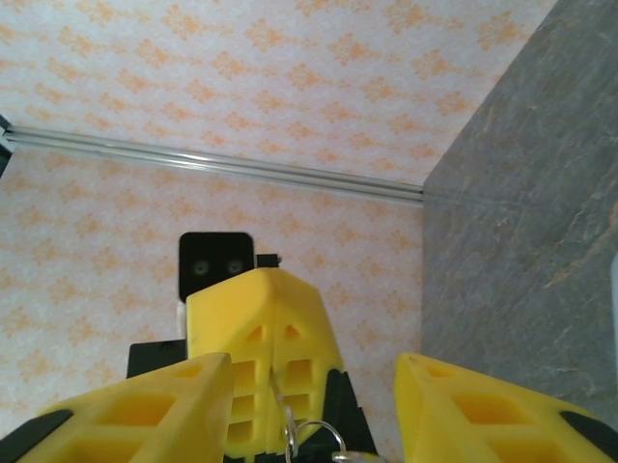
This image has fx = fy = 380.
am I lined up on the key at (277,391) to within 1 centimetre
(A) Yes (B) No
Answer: B
